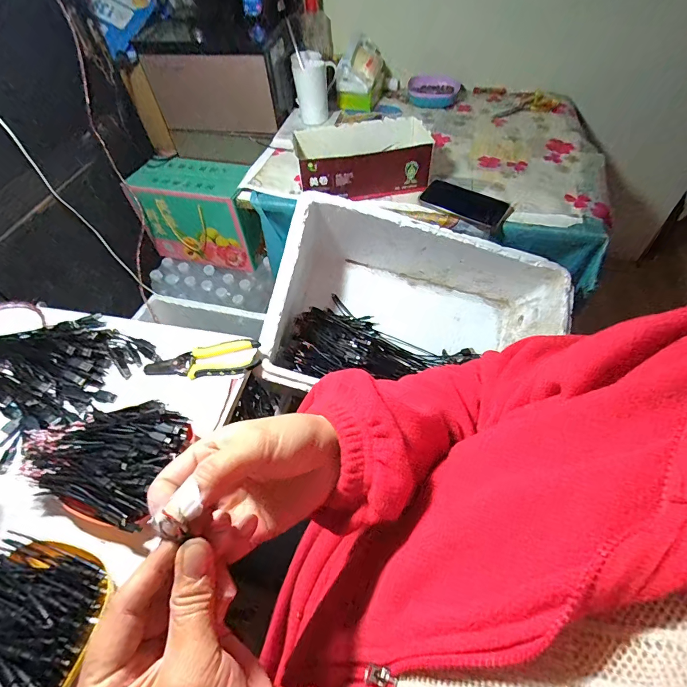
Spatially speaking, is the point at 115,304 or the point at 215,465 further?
the point at 115,304

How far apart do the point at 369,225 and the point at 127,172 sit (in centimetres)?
70.6

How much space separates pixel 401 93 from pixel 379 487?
3.527ft

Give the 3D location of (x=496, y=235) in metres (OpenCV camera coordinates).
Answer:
(0.284, -0.199, 0.705)

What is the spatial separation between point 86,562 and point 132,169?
37.68 inches

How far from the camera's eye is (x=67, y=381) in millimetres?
549

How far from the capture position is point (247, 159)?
3.231 feet

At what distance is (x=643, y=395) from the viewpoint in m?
0.21

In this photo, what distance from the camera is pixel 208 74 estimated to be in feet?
2.71

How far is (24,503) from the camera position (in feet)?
1.51

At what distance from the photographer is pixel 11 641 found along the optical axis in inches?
12.88

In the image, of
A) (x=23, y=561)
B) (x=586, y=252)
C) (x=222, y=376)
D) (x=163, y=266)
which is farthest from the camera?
(x=163, y=266)

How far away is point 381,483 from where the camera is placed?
0.824 feet

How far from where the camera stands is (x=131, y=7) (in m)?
0.95

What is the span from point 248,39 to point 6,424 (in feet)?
3.21

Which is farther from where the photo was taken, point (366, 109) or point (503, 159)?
point (366, 109)

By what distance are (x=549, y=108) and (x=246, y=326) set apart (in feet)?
3.15

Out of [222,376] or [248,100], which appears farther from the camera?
[248,100]

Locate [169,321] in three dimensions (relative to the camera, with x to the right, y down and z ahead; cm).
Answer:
(-47.4, -5.9, 104.6)

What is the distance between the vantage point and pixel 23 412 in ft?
1.73

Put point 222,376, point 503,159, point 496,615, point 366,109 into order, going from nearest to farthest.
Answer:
point 496,615 → point 222,376 → point 503,159 → point 366,109

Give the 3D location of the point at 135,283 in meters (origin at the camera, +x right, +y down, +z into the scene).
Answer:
(-0.564, -0.161, 1.042)

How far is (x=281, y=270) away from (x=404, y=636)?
1.805 ft
